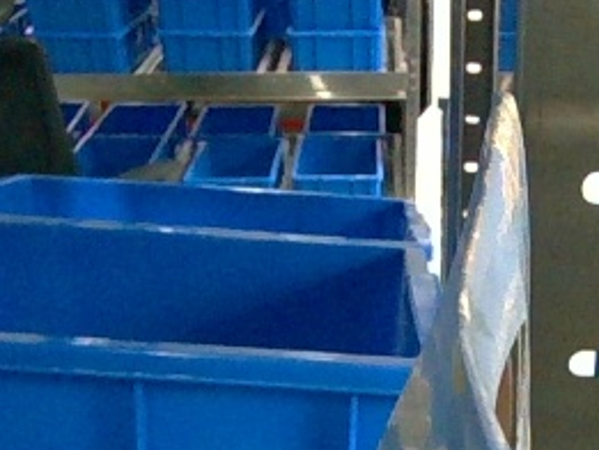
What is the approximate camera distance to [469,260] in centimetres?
13.1

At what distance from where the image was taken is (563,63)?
22.1 cm

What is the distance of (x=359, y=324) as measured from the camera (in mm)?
769

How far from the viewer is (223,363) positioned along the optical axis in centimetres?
42.1

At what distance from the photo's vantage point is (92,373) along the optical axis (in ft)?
1.403

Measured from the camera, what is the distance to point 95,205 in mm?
1095

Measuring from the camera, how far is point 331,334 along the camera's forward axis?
771mm

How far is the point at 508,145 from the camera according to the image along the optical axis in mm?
179

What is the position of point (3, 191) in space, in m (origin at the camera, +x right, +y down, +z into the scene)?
(-0.292, -0.030, 0.977)

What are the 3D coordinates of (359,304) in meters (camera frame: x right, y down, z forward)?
(0.051, 0.066, 0.768)

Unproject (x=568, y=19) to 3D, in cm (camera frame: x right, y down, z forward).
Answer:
(6.3, -4.8, 21.7)

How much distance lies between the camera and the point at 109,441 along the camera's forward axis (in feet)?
1.431
